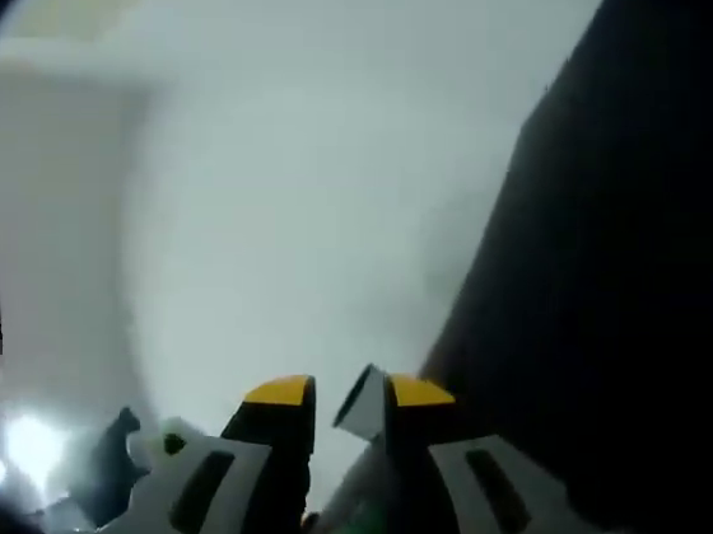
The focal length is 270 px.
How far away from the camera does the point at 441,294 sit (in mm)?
575

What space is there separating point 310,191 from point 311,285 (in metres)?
0.235

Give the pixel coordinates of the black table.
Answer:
(624,266)

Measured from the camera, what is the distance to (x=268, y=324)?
0.749 metres

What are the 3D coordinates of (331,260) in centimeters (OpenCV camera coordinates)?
(-5.9, -1.7, 64.2)

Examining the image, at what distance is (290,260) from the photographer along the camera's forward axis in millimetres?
679

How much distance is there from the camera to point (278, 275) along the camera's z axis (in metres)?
0.701

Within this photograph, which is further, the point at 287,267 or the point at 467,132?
the point at 287,267

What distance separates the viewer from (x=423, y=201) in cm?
54.9

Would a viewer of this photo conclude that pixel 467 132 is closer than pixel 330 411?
Yes

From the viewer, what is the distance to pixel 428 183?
1.765ft

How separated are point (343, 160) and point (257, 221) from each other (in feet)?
0.947

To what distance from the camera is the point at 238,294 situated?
765 mm

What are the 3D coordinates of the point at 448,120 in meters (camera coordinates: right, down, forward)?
(0.199, -0.309, 0.485)

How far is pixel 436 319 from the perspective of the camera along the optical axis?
1.935 feet

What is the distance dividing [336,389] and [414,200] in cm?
55.4

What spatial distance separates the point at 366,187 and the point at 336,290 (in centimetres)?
25.5
